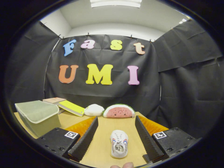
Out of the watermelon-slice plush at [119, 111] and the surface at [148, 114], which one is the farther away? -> The surface at [148, 114]
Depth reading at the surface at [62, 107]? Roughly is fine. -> 557 mm
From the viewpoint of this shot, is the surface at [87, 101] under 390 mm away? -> No
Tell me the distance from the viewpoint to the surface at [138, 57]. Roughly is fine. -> 1044 mm
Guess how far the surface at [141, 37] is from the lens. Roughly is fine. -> 1106 mm
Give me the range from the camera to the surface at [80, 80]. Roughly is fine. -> 957 mm
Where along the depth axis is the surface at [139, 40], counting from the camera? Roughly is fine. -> 1090 mm
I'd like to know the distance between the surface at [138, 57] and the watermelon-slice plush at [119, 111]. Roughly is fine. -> 926 mm
